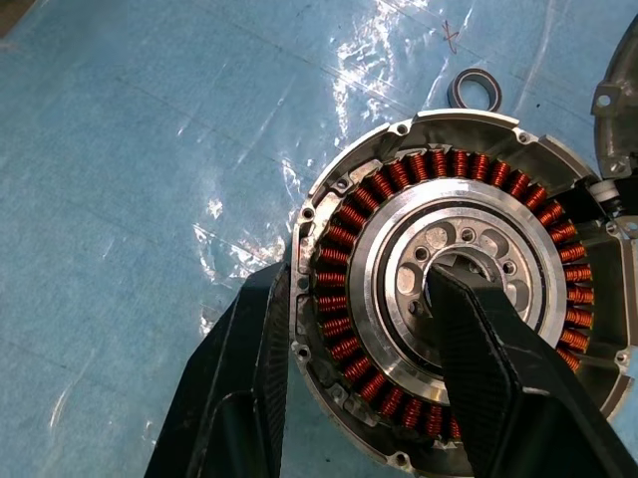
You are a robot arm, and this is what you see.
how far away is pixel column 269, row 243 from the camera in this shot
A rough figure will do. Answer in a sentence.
Pixel column 269, row 243 lies at roughly 12 cm from the camera.

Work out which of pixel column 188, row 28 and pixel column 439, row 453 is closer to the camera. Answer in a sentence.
For pixel column 188, row 28 versus pixel column 439, row 453, closer to the camera is pixel column 439, row 453.

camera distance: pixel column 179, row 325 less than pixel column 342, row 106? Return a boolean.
True

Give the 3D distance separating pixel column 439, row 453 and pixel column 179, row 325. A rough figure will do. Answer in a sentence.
A string stretched from pixel column 439, row 453 to pixel column 179, row 325 would measure 8 cm.

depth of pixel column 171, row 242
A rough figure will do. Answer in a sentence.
The distance between the lens and pixel column 171, row 242 is 12 cm.

